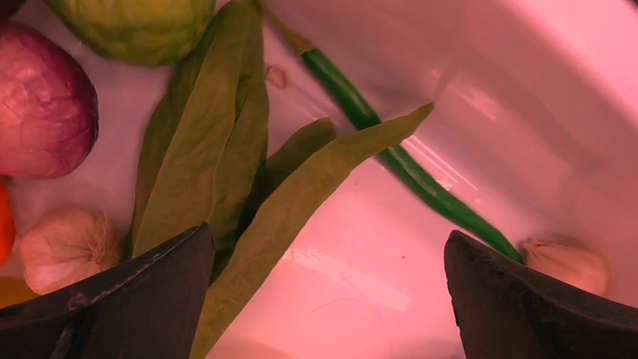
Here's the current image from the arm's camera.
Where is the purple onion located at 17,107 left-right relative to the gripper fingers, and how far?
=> Left: 13 centimeters.
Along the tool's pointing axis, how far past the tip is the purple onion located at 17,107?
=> 5 centimeters.
